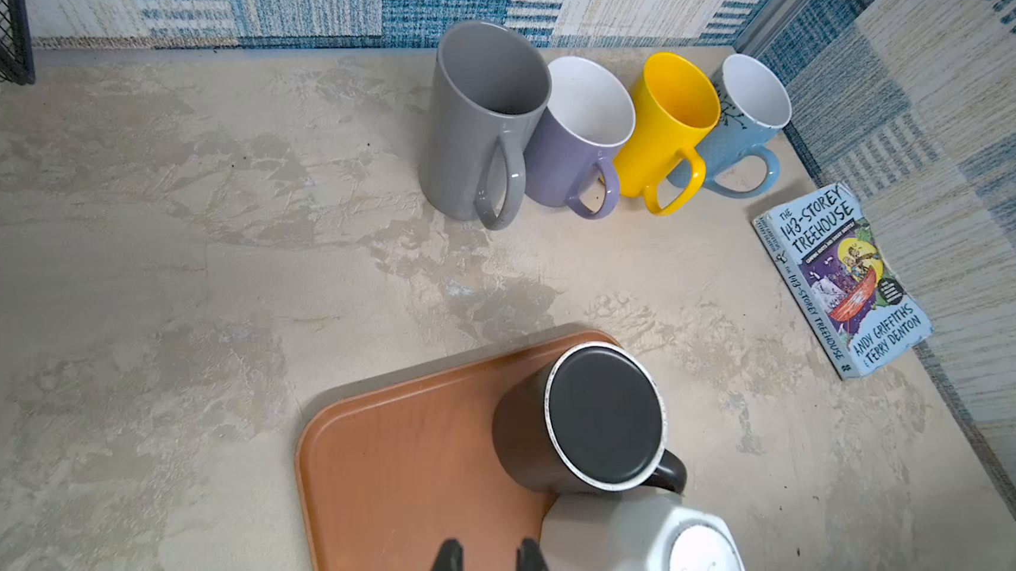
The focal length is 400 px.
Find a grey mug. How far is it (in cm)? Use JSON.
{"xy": [491, 91], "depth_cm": 31.3}
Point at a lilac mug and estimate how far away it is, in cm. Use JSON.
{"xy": [578, 111], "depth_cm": 36.9}
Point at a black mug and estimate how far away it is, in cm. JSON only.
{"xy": [582, 418], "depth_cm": 22.5}
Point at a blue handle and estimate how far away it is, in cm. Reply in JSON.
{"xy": [756, 150], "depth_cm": 37.8}
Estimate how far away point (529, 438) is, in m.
0.241
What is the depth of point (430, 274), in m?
0.334
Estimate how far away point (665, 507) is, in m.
0.215
